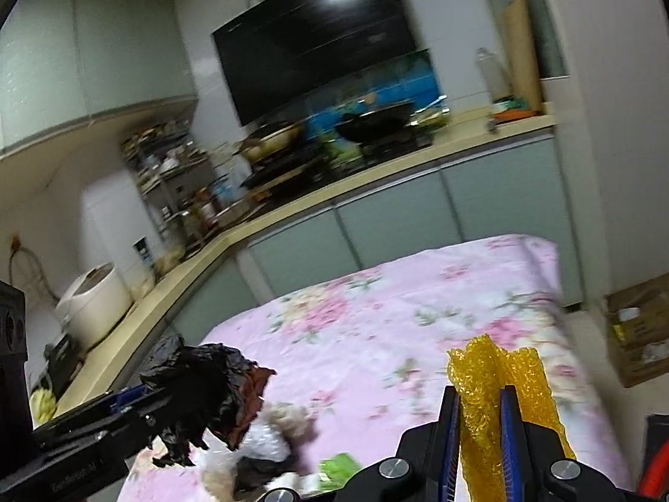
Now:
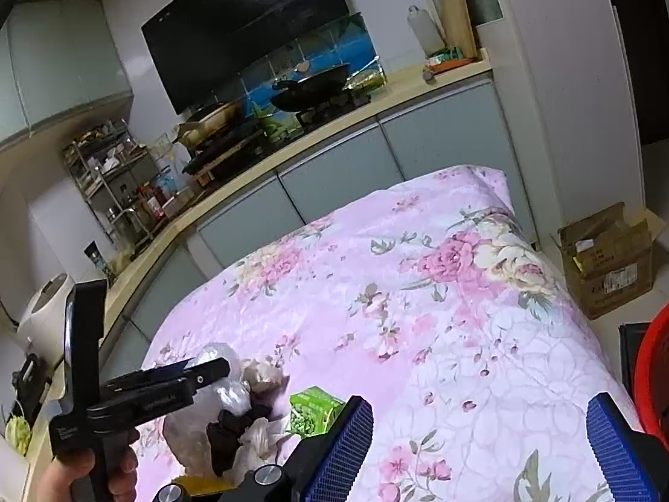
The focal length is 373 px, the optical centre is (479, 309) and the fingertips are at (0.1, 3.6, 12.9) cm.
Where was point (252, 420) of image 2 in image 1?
[282, 471]
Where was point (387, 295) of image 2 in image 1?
[424, 375]
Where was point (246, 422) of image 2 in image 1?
[276, 471]
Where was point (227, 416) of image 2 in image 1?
[260, 460]
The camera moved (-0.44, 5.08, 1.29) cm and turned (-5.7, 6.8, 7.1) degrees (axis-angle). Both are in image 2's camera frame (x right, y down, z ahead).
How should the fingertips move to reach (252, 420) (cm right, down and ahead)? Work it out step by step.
Match in image 1: (282, 471)
Lens distortion: too large to triangulate
Estimated depth: about 26.7 cm
Right of the camera: about -19.6 cm
Down from the camera: about 9.5 cm
Offset = (right, down, depth) - fingertips = (-19.6, 9.5, 26.7) - (0.1, 3.6, 12.9) = (-19.7, 5.9, 13.8) cm
Between the fingers? no
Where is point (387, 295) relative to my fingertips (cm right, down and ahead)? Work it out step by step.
Match in image 1: (424, 375)
Lens distortion: small
With the camera's turn undone = (424, 375) rotated by (5.7, -6.8, -7.1) degrees = (385, 348)
Shift in y = 348 - 295 = 53 px
Pixels from centre = 348 - 309 = 39 px
Depth = (focal length * move down - pixels from centre * move ahead) / shift = (373 * 5.08 - 39 * 1.29) / 53 = (1894.84 - 50.31) / 53 = 1844.53 / 53 = 34.8 cm
Right of the camera: about -8.8 cm
Down from the camera: about -1.3 cm
Offset = (right, down, depth) - fingertips = (-8.8, -1.3, 34.8) - (0.1, 3.6, 12.9) = (-8.9, -4.9, 21.9) cm
Between the fingers? no
